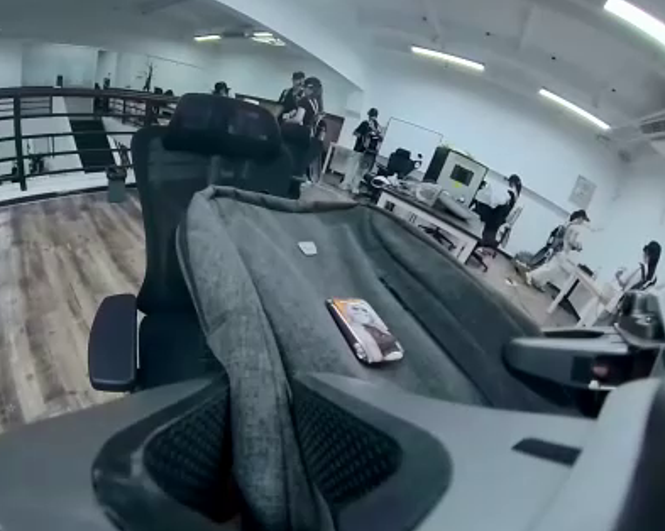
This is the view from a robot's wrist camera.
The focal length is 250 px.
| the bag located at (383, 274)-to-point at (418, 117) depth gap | 415 cm. |
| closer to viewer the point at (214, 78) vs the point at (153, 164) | The point at (153, 164). |
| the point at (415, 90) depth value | 423 cm. |
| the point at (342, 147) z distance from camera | 462 cm. |
